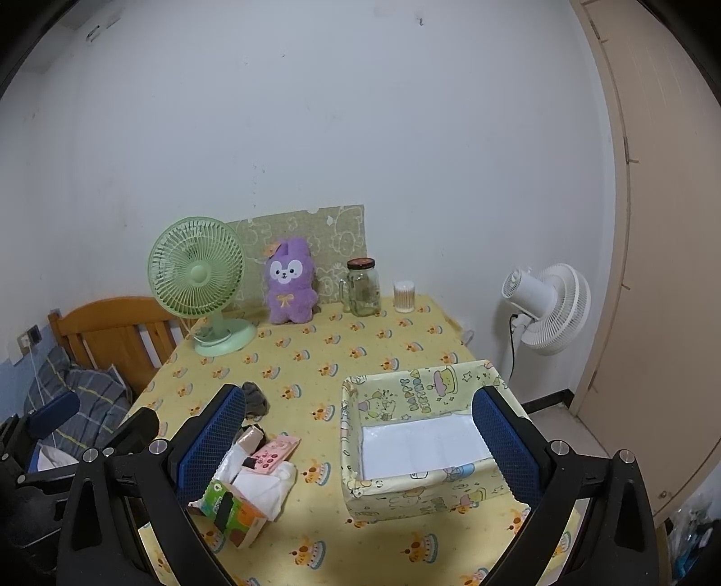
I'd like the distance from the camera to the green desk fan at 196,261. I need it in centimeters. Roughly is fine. About 47 cm.
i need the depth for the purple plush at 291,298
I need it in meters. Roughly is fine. About 0.69 m.
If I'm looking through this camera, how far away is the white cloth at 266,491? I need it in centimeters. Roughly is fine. About 26 cm.
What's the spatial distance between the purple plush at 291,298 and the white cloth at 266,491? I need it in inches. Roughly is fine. About 20 in.
